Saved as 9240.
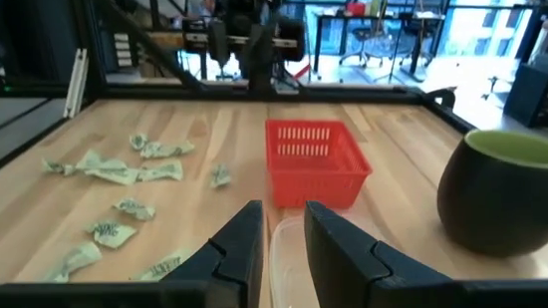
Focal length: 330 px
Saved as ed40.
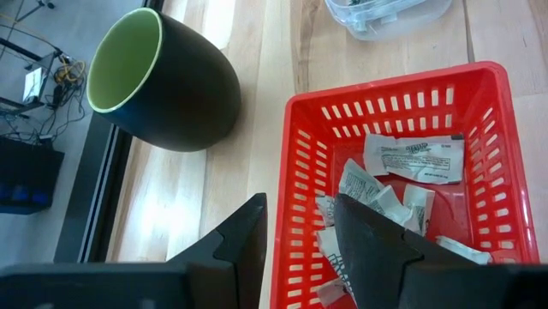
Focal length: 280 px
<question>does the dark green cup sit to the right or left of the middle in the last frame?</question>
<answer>left</answer>
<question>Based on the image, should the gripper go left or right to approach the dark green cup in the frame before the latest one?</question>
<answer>right</answer>
